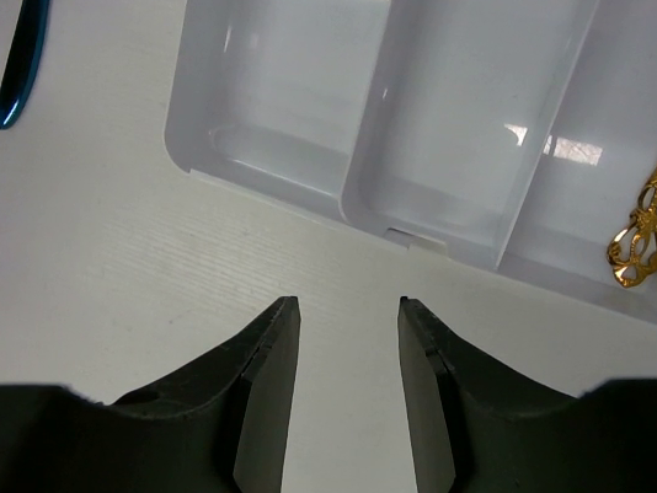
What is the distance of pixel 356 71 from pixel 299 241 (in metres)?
0.100

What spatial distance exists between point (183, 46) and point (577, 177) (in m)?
0.200

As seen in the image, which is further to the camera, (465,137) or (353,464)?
(353,464)

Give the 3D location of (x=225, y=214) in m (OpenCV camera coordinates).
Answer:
(-0.062, -0.019, 0.295)

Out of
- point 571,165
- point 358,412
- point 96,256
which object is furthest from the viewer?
point 96,256

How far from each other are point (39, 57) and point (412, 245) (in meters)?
0.252

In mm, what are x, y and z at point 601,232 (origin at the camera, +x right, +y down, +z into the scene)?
(136, -7, 235)

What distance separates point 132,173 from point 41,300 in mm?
133

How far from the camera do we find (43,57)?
297 millimetres

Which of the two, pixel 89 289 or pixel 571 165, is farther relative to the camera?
pixel 89 289

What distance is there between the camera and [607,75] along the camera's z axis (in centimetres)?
21.5

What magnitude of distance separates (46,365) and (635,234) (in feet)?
1.339

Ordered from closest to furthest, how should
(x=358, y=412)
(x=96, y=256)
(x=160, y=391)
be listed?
1. (x=160, y=391)
2. (x=358, y=412)
3. (x=96, y=256)

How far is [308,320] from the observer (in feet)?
0.988

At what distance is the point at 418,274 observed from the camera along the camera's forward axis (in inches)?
10.71

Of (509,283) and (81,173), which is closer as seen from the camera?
(509,283)

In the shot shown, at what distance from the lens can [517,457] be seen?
0.162ft

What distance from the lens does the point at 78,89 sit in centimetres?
29.7

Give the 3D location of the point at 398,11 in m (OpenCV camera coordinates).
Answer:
(0.034, -0.114, 0.232)

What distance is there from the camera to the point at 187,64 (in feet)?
0.781

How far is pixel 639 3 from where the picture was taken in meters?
0.203

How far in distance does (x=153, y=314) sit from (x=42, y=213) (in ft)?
0.335

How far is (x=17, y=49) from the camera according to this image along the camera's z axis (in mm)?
297
